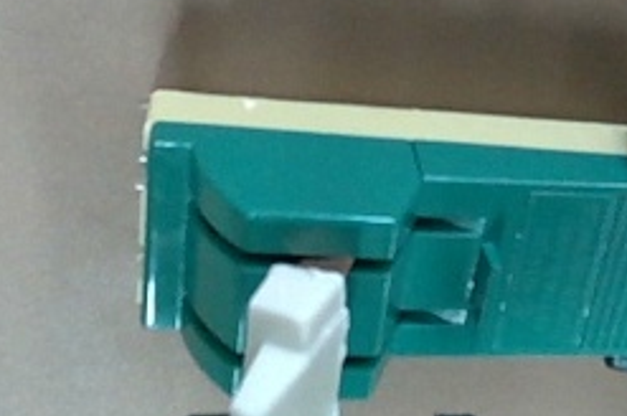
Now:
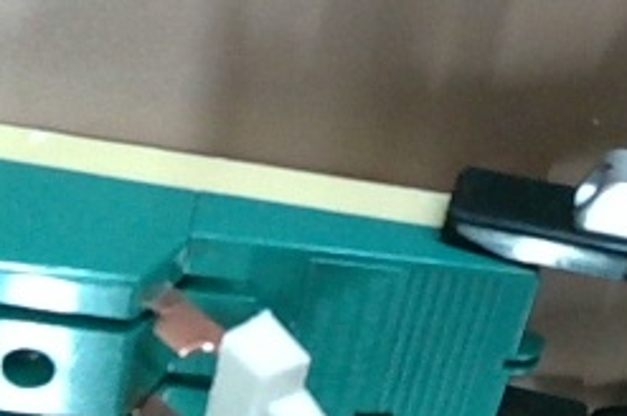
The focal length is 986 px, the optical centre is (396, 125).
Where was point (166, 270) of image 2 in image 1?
[408, 212]
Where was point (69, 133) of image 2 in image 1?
[275, 96]
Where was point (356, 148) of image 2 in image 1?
[540, 89]
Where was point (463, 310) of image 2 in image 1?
out of view
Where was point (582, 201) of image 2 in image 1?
out of view
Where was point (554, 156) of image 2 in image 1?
out of view
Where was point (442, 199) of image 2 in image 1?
out of view
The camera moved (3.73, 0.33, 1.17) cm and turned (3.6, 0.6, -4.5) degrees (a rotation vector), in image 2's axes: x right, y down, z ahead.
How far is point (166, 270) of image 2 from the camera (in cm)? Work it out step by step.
In image 1: (408, 212)
Lens distortion: small
Corrected for the turn = (408, 212) rotated by (-3.6, -0.6, 4.5) degrees = (388, 275)
Parallax in x = 388 - 166 = 222 px
Pixels from centre = 388 - 396 = -8 px
Depth = (focal length × move right - pixels from centre × move ahead) / parallax = (986 × 3.73 - (-8) × 1.17) / 222 = (3677.78 - (-9.36)) / 222 = 3687.14 / 222 = 16.6 cm
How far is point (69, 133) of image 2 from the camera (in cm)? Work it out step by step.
In image 1: (275, 96)
Lens distortion: small
Corrected for the turn = (275, 96) rotated by (-3.6, -0.6, 4.5) degrees = (265, 148)
Parallax in x = 265 - 69 = 196 px
Pixels from centre = 265 - 396 = -131 px
Depth = (focal length × move right - pixels from centre × move ahead) / parallax = (986 × 3.73 - (-131) × 1.17) / 196 = (3677.78 - (-153.27)) / 196 = 3831.05 / 196 = 19.5 cm
